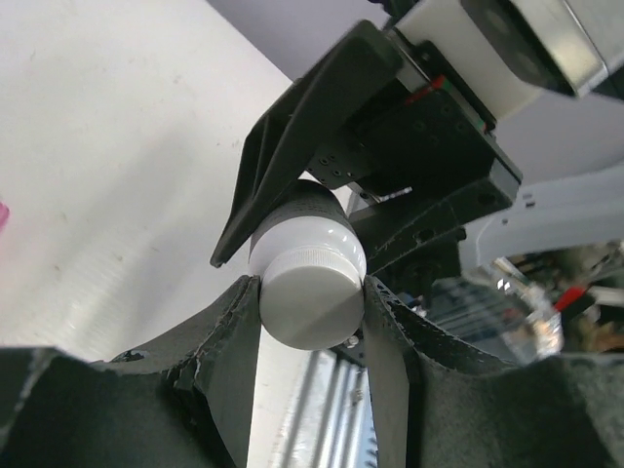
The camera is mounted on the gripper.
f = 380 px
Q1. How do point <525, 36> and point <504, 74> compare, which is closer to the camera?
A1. point <525, 36>

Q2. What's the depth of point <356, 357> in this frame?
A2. 7.2cm

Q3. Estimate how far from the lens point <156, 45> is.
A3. 43.0cm

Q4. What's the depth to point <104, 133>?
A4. 33.8cm

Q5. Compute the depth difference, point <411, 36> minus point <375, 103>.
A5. -2.2cm

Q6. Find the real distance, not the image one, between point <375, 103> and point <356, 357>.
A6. 13.1cm

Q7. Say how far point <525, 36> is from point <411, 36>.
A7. 4.8cm

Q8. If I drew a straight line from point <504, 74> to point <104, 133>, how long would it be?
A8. 32.4cm

